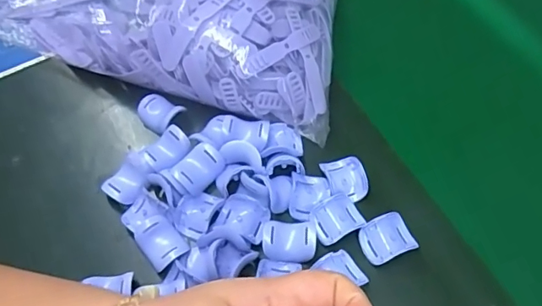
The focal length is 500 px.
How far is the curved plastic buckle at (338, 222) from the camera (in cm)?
37.7
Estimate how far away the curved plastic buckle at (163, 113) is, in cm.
42.9
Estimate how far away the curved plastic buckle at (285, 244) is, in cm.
36.7
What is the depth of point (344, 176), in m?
0.386
